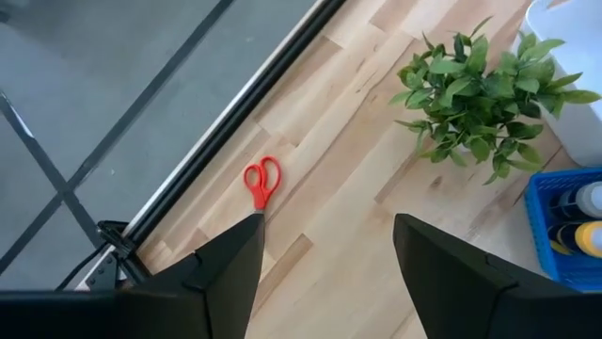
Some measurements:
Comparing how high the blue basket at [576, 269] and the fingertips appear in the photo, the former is lower.
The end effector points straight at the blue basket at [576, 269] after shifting 28.5 cm right and 15.5 cm down.
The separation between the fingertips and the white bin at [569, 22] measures 44.8 cm.
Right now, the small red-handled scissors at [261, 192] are 33.7 cm from the gripper tips.
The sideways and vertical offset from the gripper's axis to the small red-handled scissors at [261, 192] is 7.1 cm left and 12.1 cm down.
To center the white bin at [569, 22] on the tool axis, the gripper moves 30.9 cm right and 10.2 cm up.
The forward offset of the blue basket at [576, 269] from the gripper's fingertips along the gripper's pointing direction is 17.6 cm.
